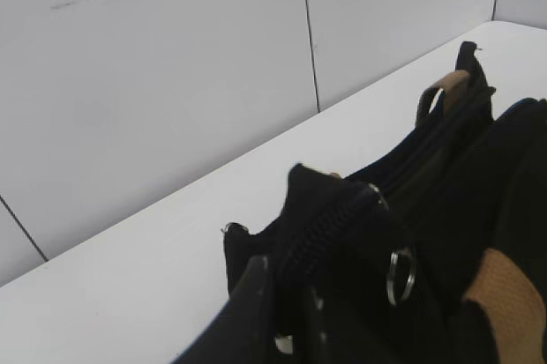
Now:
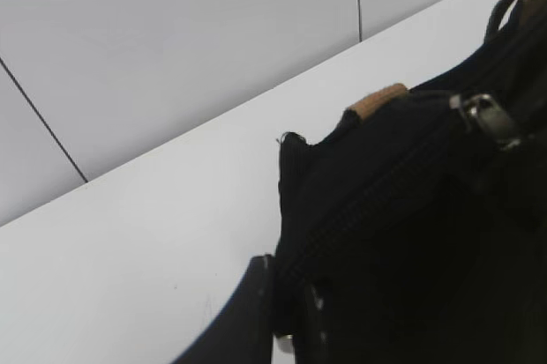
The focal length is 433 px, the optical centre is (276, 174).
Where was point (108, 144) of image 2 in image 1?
[69, 223]
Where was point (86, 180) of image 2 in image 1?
[46, 259]
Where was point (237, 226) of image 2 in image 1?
[199, 303]
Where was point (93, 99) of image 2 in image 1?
[54, 179]
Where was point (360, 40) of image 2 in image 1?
[318, 110]
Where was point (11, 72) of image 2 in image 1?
out of view
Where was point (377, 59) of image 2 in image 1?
[332, 129]
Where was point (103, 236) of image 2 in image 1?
[60, 320]
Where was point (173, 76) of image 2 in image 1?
[136, 152]
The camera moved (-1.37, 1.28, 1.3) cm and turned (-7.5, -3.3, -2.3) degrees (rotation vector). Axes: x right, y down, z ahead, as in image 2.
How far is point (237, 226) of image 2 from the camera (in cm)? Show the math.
Match in image 1: (199, 303)
Lens distortion: small
With the camera's turn undone = (199, 303) rotated by (7.5, 3.3, 2.3) degrees = (223, 240)
Disparity in x = 223 - 237 = -14 px
Pixels from centre = 223 - 276 = -53 px
Depth = (focal length * move right - pixels from centre * move ahead) / disparity = (433 * (-1.37) - (-53) * 1.3) / (-14) = (-593.21 - (-68.9)) / (-14) = -524.31 / (-14) = 37.5 cm
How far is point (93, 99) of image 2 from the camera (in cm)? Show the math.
Match in image 1: (54, 179)
Lens distortion: small
With the camera's turn undone = (54, 179) rotated by (7.5, 3.3, 2.3) degrees = (84, 114)
Disparity in y = 114 - 99 = 15 px
Pixels from centre = 114 - 174 = -60 px
Depth = (focal length * move down - pixels from centre * move ahead) / disparity = (433 * 1.28 - (-60) * 1.3) / 15 = (554.24 - (-78)) / 15 = 632.24 / 15 = 42.1 cm
